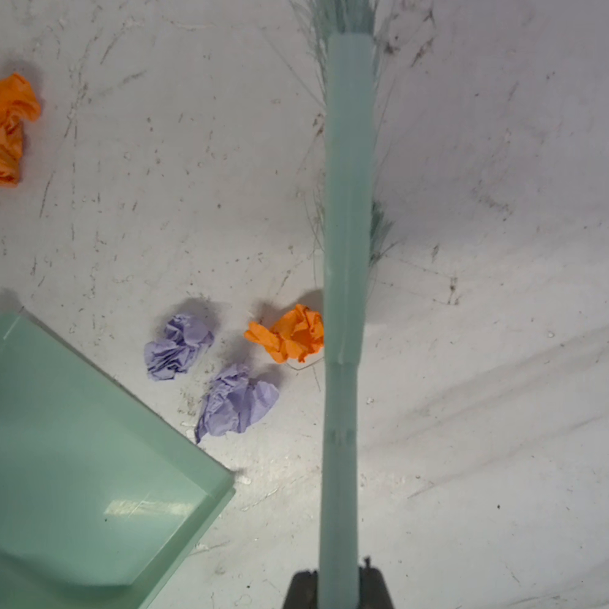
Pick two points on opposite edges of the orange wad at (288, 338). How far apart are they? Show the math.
True size: about 2.2 cm
Edges: (280, 318), (297, 361)
Apparent size = sqrt((297 - 280)^2 + (361 - 318)^2) = 46 px
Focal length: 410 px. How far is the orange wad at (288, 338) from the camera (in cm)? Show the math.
Depth = focal length * true size / apparent size = 410 * 2.2 / 46 = 19.6 cm
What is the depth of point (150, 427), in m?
0.224
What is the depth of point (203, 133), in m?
0.194
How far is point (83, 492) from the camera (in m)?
0.231
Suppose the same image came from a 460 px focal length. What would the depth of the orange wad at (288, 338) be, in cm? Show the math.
Depth = focal length * true size / apparent size = 460 * 2.2 / 46 = 22.0 cm
